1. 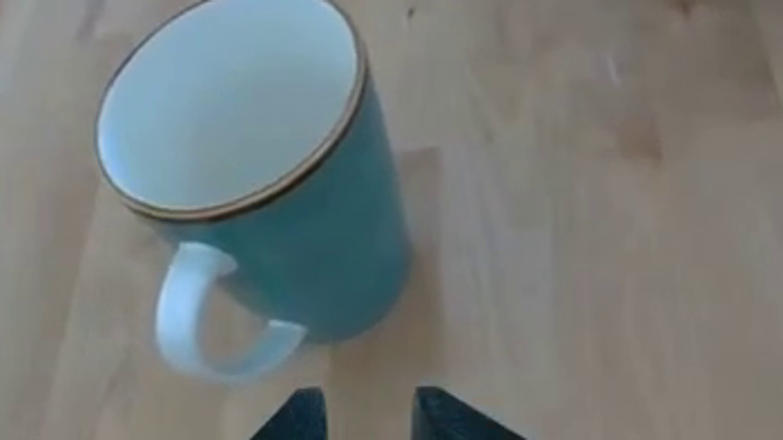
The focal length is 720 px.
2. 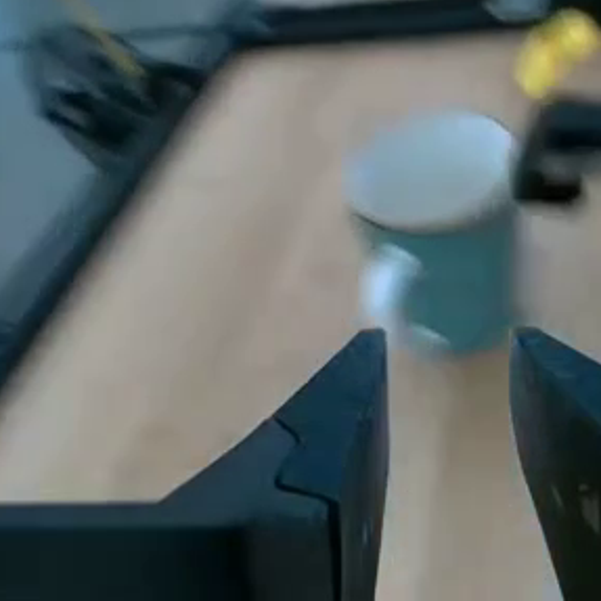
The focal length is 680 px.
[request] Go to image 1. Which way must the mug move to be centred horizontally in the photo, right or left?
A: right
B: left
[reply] A
